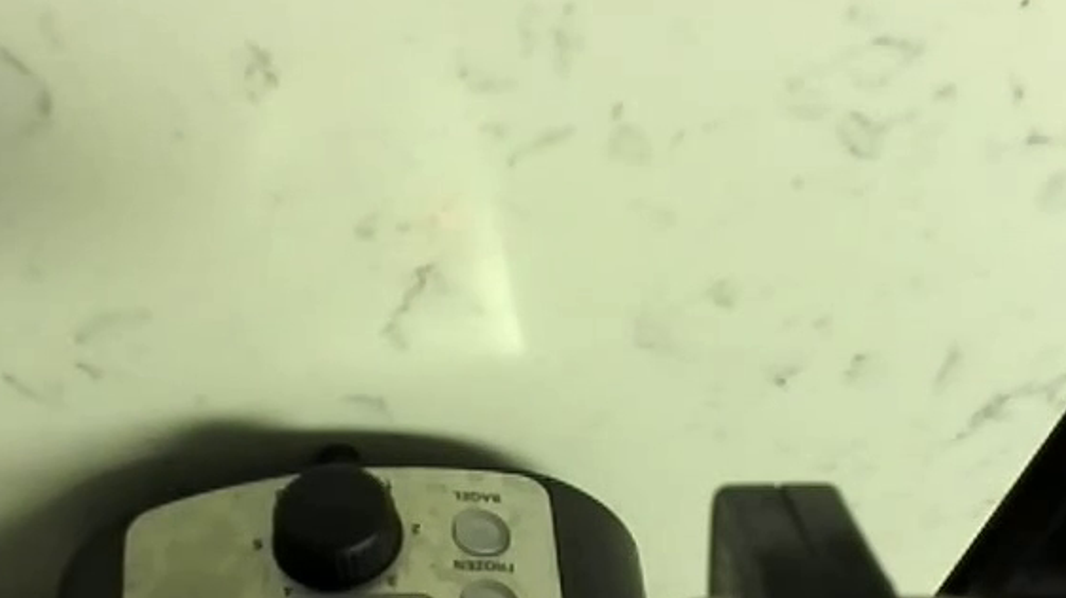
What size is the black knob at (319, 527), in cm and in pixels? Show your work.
True size: about 2.8 cm
Edge pixels: (273, 527), (402, 527)
Size in the image = 402 - 273 = 129 px
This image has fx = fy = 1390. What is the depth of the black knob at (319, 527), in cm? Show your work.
Depth = focal length * true size / size in the image = 1390 * 2.8 / 129 = 30.2 cm
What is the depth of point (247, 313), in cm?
31.3
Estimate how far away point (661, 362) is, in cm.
34.3
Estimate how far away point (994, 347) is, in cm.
35.6
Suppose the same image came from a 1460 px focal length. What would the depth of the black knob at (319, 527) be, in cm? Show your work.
Depth = focal length * true size / size in the image = 1460 * 2.8 / 129 = 31.7 cm
